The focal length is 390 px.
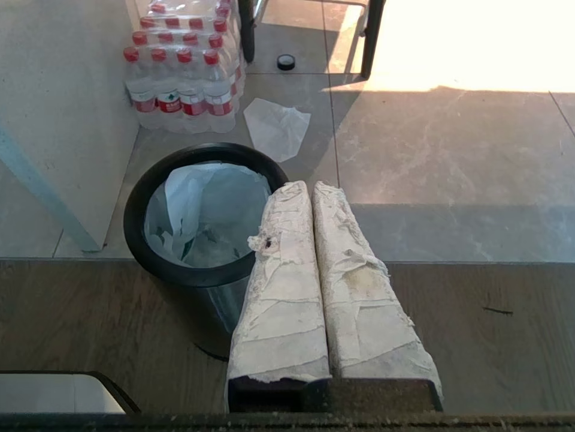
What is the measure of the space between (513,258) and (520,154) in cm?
31.7

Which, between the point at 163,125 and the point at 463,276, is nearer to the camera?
the point at 463,276

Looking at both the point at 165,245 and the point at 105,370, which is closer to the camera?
the point at 165,245

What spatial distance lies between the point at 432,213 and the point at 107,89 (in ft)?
2.538

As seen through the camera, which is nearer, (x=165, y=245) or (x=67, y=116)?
(x=165, y=245)

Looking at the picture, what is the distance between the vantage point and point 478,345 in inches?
28.45

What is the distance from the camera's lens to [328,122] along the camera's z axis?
41.23 inches

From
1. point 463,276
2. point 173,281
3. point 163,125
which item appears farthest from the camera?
point 163,125

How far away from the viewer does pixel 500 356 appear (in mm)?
712

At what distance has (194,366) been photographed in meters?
0.691

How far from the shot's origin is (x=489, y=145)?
1.000m

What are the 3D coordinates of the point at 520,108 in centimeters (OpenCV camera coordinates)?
(64.6, -29.9, 108.3)

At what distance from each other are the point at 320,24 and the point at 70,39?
878 mm

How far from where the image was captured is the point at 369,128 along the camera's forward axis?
1.037 meters

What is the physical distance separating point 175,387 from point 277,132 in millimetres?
657

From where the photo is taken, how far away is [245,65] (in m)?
1.134

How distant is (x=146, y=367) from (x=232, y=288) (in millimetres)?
355

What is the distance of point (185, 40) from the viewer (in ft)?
2.939

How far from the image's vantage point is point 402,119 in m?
1.055

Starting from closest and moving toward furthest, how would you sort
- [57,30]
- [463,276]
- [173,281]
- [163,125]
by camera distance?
[173,281]
[57,30]
[463,276]
[163,125]

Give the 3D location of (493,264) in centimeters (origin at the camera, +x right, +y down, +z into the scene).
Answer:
(42.9, 10.0, 81.1)

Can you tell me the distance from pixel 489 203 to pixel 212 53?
2.357 ft

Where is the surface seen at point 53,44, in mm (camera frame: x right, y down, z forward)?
(-397, -290, 635)
